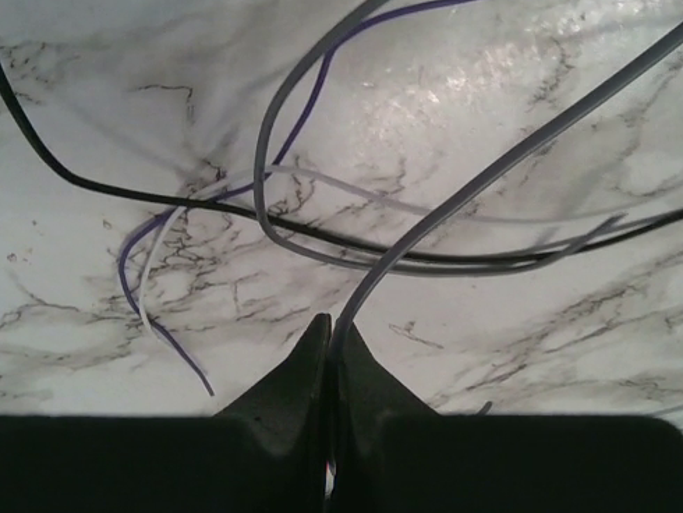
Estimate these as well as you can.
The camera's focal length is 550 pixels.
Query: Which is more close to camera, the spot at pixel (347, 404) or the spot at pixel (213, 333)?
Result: The spot at pixel (347, 404)
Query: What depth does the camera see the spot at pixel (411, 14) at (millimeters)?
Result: Roughly 134 millimetres
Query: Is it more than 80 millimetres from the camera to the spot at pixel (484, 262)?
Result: Yes
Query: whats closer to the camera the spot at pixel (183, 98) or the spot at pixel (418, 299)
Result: The spot at pixel (183, 98)
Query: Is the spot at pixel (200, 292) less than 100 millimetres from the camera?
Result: No
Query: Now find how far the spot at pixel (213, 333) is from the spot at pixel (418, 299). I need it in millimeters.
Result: Roughly 83 millimetres
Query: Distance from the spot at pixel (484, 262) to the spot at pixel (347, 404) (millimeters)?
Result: Roughly 126 millimetres
